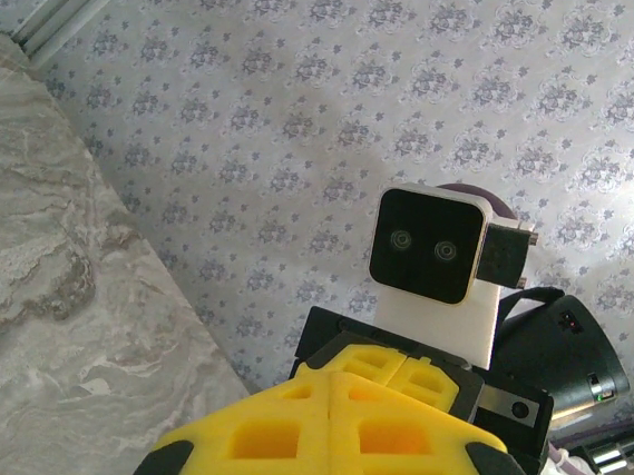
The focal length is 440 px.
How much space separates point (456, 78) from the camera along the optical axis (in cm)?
61.0

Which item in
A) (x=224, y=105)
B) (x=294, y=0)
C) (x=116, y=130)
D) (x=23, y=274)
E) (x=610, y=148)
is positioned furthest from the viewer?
(x=116, y=130)

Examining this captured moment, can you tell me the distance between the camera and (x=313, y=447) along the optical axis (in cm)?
6.2

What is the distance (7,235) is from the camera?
0.49 metres

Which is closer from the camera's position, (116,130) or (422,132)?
(422,132)

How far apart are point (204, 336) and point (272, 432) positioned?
2.153ft

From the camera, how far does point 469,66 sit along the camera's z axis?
23.77 inches

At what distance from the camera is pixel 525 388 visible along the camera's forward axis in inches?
6.58

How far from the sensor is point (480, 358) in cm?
17.2

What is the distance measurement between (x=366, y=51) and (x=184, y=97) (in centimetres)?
29.7

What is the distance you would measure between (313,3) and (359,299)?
0.46 m

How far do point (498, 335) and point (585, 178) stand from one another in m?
0.48

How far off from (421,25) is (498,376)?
0.57 m

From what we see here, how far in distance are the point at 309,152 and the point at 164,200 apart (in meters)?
0.27

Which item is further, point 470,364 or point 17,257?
point 17,257

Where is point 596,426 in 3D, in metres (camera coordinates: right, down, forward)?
(0.435, 0.295, 0.671)

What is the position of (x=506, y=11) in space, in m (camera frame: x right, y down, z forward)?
(0.256, -0.306, 0.579)

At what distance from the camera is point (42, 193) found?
1.849 feet

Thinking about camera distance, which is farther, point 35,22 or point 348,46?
point 35,22

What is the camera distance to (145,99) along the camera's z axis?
2.349ft

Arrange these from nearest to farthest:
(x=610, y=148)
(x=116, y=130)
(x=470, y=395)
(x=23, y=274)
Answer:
(x=470, y=395) < (x=23, y=274) < (x=610, y=148) < (x=116, y=130)

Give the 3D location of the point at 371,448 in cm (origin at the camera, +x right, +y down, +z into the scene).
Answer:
(0.9, 3.5, 7.2)

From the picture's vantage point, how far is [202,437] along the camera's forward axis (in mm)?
65
